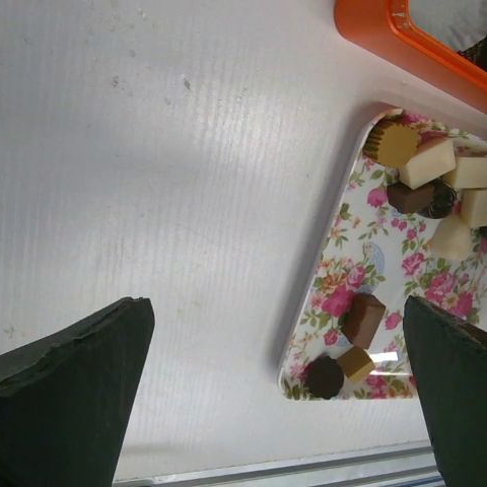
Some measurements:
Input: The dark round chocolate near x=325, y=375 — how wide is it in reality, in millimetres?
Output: Looks like 27 millimetres.
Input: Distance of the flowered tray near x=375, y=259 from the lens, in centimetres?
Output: Approximately 31.5 centimetres.
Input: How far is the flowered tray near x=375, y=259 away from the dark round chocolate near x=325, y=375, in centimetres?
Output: About 9.3 centimetres.
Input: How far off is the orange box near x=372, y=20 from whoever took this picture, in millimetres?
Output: Approximately 211 millimetres.
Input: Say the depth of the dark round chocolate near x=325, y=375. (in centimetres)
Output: About 32.4 centimetres.
